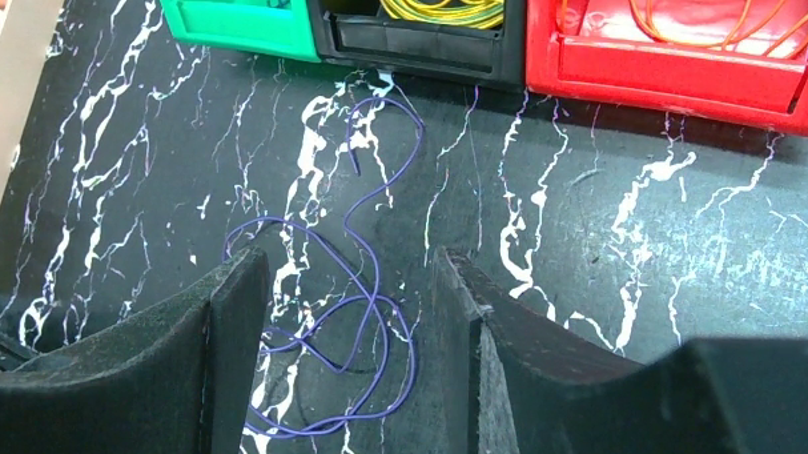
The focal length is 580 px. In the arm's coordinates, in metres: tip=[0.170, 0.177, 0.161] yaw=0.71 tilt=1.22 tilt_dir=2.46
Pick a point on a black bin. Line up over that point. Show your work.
Black bin: pixel (463, 53)
Spot straight below the gripper: (499, 310)
Gap right in the image ~ 0.003 m
Gap up in the image ~ 0.119 m
Image right, in the arm's axes = (cos(yaw), sin(yaw)) = (cos(0.71), sin(0.71)) = (0.758, 0.652)
Image up, in the arm's axes = (-sin(yaw), cos(yaw)) = (-0.652, 0.758)
Move = gap right * image right + gap up * image up = 0.003 * (0.758, 0.652) + 0.119 * (-0.652, 0.758) = (-0.075, 0.092) m
Target = tip + move = (0.170, 0.177) + (-0.075, 0.092) = (0.095, 0.269) m
Distance to move = sqrt((-0.075)**2 + 0.092**2) = 0.119 m
Lined up before the move (within 0.02 m)? 0.119 >= 0.02, so no
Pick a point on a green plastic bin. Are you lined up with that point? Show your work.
Green plastic bin: pixel (224, 7)
Spot straight below the gripper: (499, 310)
Gap right in the image ~ -0.142 m
Gap up in the image ~ 0.186 m
Image right, in the arm's axes = (cos(yaw), sin(yaw)) = (cos(0.71), sin(0.71)) = (0.758, 0.652)
Image up, in the arm's axes = (-sin(yaw), cos(yaw)) = (-0.652, 0.758)
Move = gap right * image right + gap up * image up = -0.142 * (0.758, 0.652) + 0.186 * (-0.652, 0.758) = (-0.229, 0.048) m
Target = tip + move = (0.170, 0.177) + (-0.229, 0.048) = (-0.059, 0.225) m
Distance to move = sqrt((-0.229)**2 + 0.048**2) = 0.234 m
Lined up (within 0.02 m)? 0.234 >= 0.02, so no
